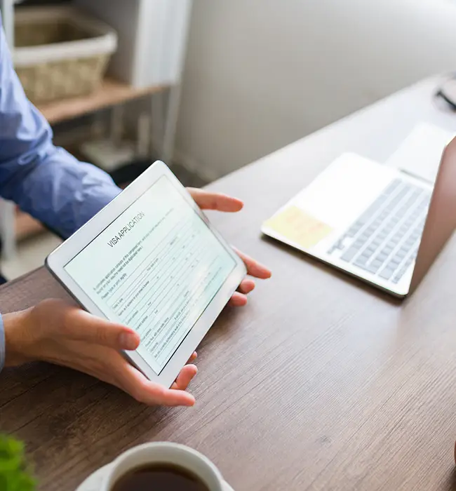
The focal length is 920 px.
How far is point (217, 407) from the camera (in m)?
0.980
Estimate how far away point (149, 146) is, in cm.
282.9
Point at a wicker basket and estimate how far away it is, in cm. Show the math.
Location: (60, 52)
Opposite edges: (15, 48), (110, 56)
Size in the image = √((110 − 15)² + (56 − 48)²) = 95 px
True size ≈ 22.3 cm
Depth = focal length × true size / size in the image = 920 × 22.3 / 95 = 216.0 cm
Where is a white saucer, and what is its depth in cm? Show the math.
Location: (99, 475)
Opposite edges: (85, 480), (231, 487)
Size in the image = √((231 − 85)² + (487 − 480)²) = 146 px
True size ≈ 13.6 cm
Depth = focal length × true size / size in the image = 920 × 13.6 / 146 = 85.7 cm
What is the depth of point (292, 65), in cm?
238.7
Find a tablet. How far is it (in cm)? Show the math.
Location: (151, 271)
Opposite edges: (123, 191), (184, 363)
Size in the image = √((184 − 123)² + (363 − 191)²) = 182 px
True size ≈ 19.9 cm
Depth = focal length × true size / size in the image = 920 × 19.9 / 182 = 100.6 cm
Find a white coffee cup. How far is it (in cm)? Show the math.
Location: (165, 457)
Opposite edges: (113, 461), (218, 470)
Size in the image = √((218 − 113)² + (470 − 461)²) = 105 px
True size ≈ 9.2 cm
Depth = focal length × true size / size in the image = 920 × 9.2 / 105 = 80.6 cm
